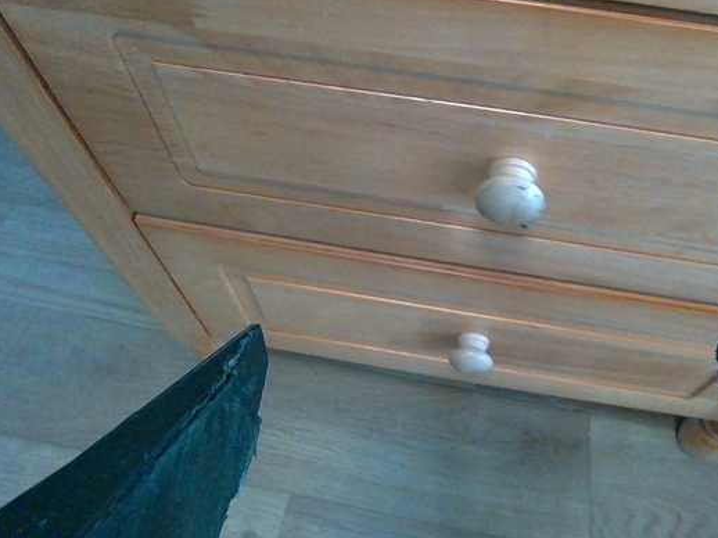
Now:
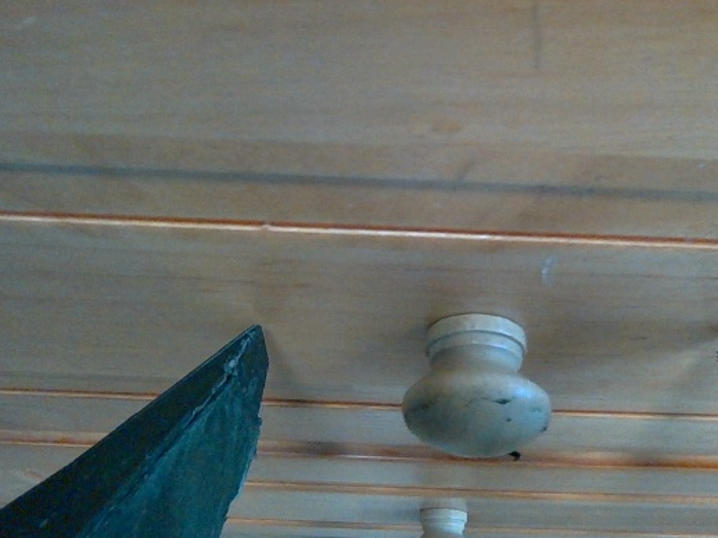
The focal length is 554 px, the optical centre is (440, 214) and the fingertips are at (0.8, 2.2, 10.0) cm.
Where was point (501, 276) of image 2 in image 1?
[526, 135]
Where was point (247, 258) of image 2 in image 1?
[418, 116]
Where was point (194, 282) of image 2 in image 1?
[385, 126]
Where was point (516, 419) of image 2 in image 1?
[527, 198]
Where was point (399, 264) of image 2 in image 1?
[483, 124]
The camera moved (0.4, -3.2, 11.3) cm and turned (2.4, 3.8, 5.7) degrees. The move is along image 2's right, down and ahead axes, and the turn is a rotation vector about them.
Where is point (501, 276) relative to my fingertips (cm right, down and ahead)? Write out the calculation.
In image 1: (526, 135)
Lens distortion: small
With the camera's turn undone = (526, 135) rotated by (-2.4, -3.8, -5.7) degrees = (481, 153)
Disparity in y = 153 − 276 = -123 px
Pixels from centre = 153 − 214 = -61 px
Depth = (focal length × move down − pixels from centre × move ahead) ÷ disparity = (554 × (-3.2) − (-61) × 11.3) ÷ (-123) = (-1772.8 − (-689.3)) ÷ (-123) = -1083.5 ÷ (-123) = 8.8 cm
Right of the camera = (x − centre x) × depth ÷ focal length = (501 − 440) × 8.8 ÷ 554 = 1.0 cm
Down from the camera = (y − centre y) × depth ÷ focal length = (276 − 214) × 8.8 ÷ 554 = 1.0 cm
From the fingertips = (right, down, depth) − fingertips = (1.0, 1.0, 8.8) − (0.8, 2.2, 10.0) = (0.2, -1.2, -1.2) cm
Between the fingers? maybe
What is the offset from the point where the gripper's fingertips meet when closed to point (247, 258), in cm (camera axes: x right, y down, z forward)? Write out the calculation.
In image 1: (418, 116)
Lens distortion: small
With the camera's turn undone = (418, 116) rotated by (-2.4, -3.8, -5.7) degrees = (373, 144)
Disparity in x = 373 − 247 = 126 px
Pixels from centre = 373 − 440 = -67 px
Depth = (focal length × move right − pixels from centre × move ahead) ÷ disparity = (554 × 0.4 − (-67) × 11.3) ÷ 126 = (221.6 − (-757.1)) ÷ 126 = 978.7 ÷ 126 = 7.8 cm
Right of the camera = (x − centre x) × depth ÷ focal length = (247 − 440) × 7.8 ÷ 554 = -2.7 cm
Down from the camera = (y − centre y) × depth ÷ focal length = (258 − 214) × 7.8 ÷ 554 = 0.6 cm
From the fingertips = (right, down, depth) − fingertips = (-2.7, 0.6, 7.8) − (0.8, 2.2, 10.0) = (-3.5, -1.6, -2.2) cm
Between the fingers? no
